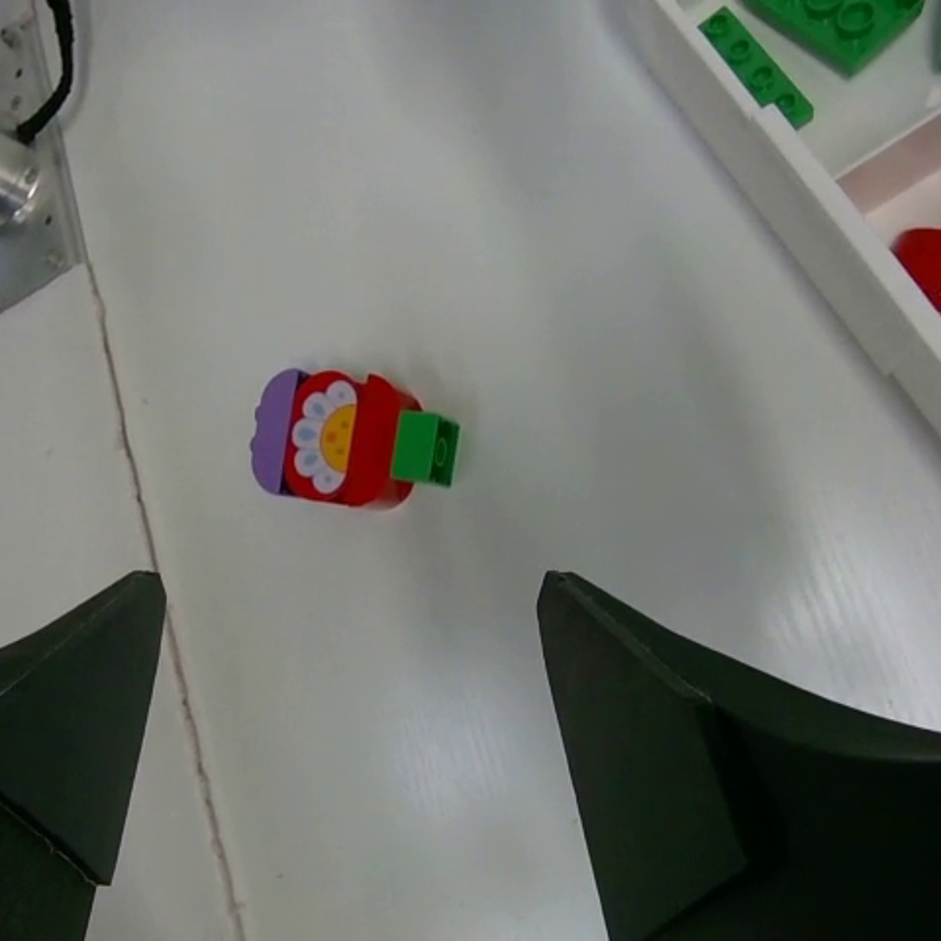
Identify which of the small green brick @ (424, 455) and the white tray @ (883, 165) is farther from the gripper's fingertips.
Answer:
the white tray
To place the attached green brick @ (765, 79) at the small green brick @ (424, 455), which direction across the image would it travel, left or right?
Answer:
left
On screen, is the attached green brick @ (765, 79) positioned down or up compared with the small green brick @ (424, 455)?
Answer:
up
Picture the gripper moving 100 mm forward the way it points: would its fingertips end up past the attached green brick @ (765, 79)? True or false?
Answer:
false
